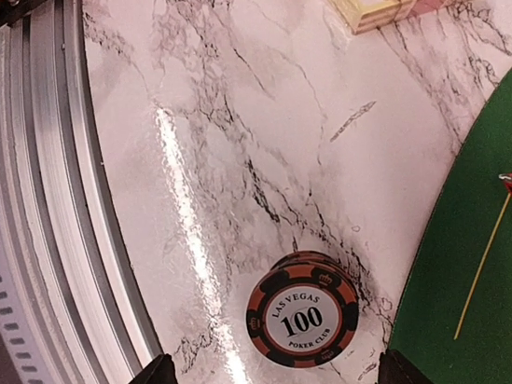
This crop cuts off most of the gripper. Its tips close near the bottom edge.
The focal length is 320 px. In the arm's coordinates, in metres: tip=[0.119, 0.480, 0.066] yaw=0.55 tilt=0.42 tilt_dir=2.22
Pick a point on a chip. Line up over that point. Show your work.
Chip: pixel (302, 308)
Spot straight below the gripper: (279, 353)
Gap right in the image ≈ 0.008 m
Gap up in the image ≈ 0.017 m
Image right, in the arm's axes = (cos(yaw), sin(yaw)) = (cos(0.55), sin(0.55)) = (0.853, 0.523)
Image up, in the arm's axes = (-sin(yaw), cos(yaw)) = (-0.523, 0.853)
Move = gap right × image right + gap up × image up = 0.008 × (0.853, 0.523) + 0.017 × (-0.523, 0.853) = (-0.002, 0.019) m
Goal = tip + move = (0.119, 0.480) + (-0.002, 0.019) = (0.117, 0.499) m
Distance to move = √((-0.002)² + 0.019²) = 0.019 m
Already lined up (within 0.02 m)? 0.019 < 0.02, so yes
